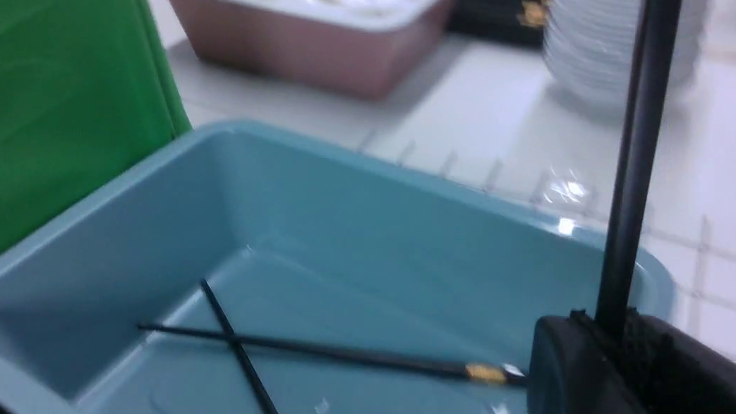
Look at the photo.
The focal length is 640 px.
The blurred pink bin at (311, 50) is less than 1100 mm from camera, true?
Yep.
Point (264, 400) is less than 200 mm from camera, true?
Nope.
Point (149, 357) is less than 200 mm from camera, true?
Nope.
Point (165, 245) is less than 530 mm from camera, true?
Yep.
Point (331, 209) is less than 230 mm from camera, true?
Nope.
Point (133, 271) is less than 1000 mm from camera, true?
Yep.
